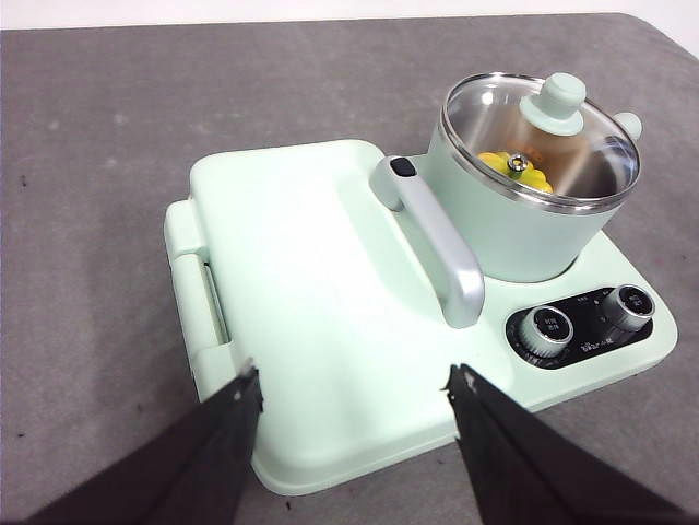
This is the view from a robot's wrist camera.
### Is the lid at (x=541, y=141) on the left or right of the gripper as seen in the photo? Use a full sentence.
To reach the lid at (x=541, y=141), the hand has to go right.

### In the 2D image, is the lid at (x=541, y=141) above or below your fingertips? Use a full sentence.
The lid at (x=541, y=141) appears above the fingertips in the 2D image.

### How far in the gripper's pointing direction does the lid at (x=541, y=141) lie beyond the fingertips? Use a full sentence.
The approach-axis offset between the TCP and the lid at (x=541, y=141) is 0.288 metres.

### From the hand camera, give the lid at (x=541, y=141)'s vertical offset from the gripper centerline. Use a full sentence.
In the gripper's frame, the lid at (x=541, y=141) sits relative to its pointing line, up or down, at 0.024 metres up.

